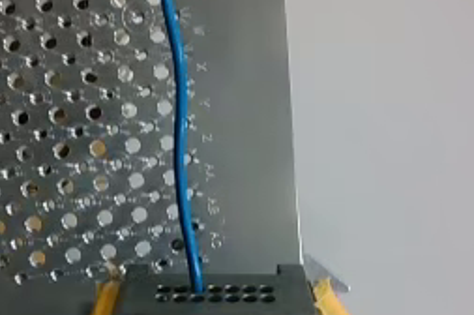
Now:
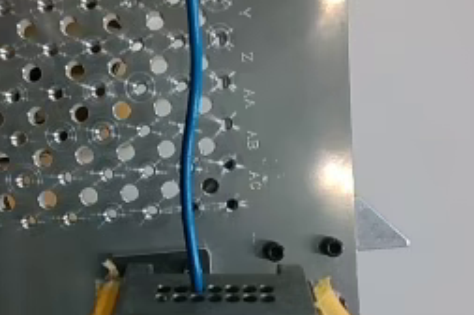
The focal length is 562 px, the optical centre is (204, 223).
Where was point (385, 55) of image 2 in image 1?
[324, 133]
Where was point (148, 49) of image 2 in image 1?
[124, 132]
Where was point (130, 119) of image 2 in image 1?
[108, 190]
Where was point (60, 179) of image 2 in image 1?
[49, 241]
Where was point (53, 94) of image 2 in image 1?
[42, 170]
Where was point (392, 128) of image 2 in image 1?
[332, 193]
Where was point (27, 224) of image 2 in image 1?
[19, 280]
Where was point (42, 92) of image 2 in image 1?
[33, 169]
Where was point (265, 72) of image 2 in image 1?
[222, 150]
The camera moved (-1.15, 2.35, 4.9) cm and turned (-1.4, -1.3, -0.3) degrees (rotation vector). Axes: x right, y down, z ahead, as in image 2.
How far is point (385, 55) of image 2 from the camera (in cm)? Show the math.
Same point in image 1: (324, 133)
Lens distortion: small
Without the rotation = (324, 133) rotated by (1.4, 1.3, 0.3) degrees = (338, 119)
Shift in y = 119 - 55 = 64 px
Pixels from centre = 119 - 223 = -104 px
Depth = (focal length * move down - pixels from centre * move ahead) / shift = (562 * 2.35 - (-104) * 4.9) / 64 = (1320.7 - (-509.6)) / 64 = 1830.3 / 64 = 28.6 cm
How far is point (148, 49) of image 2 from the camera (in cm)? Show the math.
Same point in image 1: (124, 132)
Lens distortion: small
Without the rotation = (124, 132) rotated by (1.4, 1.3, 0.3) degrees = (137, 118)
Shift in y = 118 - 49 = 69 px
Pixels from centre = 118 - 223 = -105 px
Depth = (focal length * move down - pixels from centre * move ahead) / shift = (562 * 2.35 - (-105) * 4.9) / 69 = (1320.7 - (-514.5)) / 69 = 1835.2 / 69 = 26.6 cm
